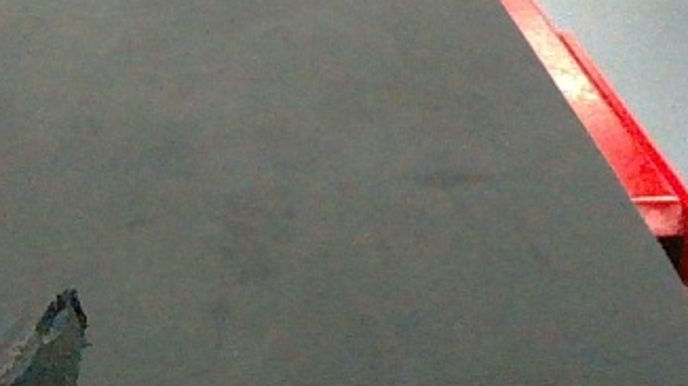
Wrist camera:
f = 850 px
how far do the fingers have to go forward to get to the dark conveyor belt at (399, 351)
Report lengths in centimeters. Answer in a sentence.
The approach depth from the fingertips to the dark conveyor belt at (399, 351) is about 20.7 cm.
